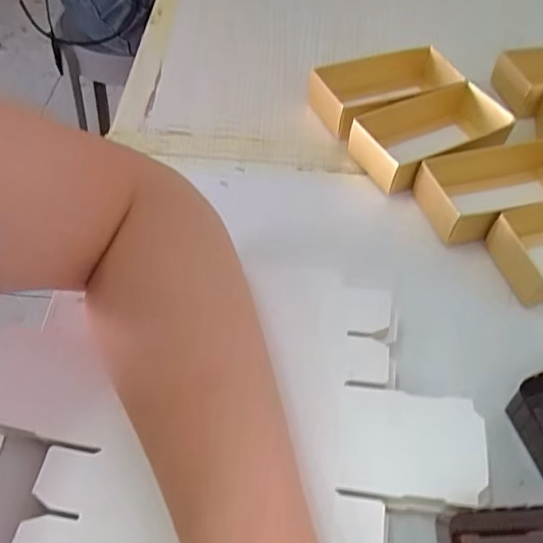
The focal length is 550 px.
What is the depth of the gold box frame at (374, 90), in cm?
45.6
